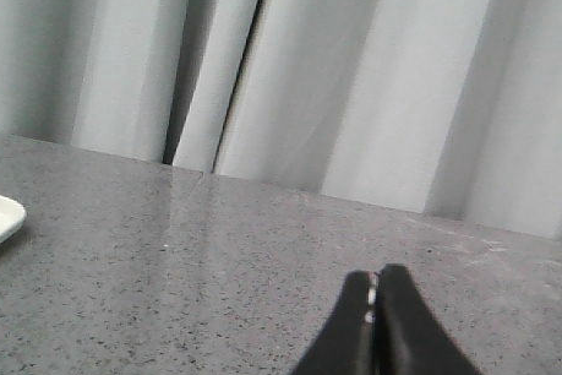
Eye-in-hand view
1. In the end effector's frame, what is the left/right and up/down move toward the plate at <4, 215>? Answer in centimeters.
left: 25.4 centimeters / down: 11.6 centimeters
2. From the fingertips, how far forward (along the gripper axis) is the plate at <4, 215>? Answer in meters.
0.271 meters
